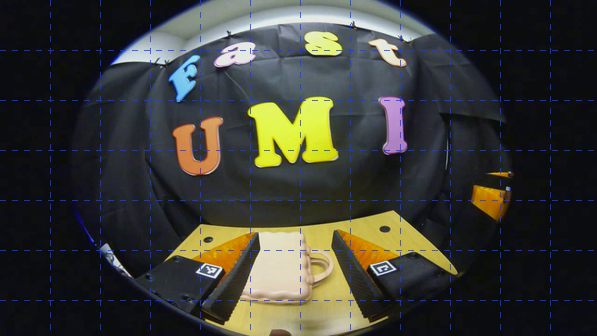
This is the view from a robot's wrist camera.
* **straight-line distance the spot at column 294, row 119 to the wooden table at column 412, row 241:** 743 millimetres
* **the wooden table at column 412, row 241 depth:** 388 millimetres
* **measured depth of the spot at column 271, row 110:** 532 millimetres
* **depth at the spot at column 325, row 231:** 590 millimetres
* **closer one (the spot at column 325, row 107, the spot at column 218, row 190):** the spot at column 325, row 107
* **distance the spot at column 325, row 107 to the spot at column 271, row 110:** 211 millimetres
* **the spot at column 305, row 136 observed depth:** 554 millimetres
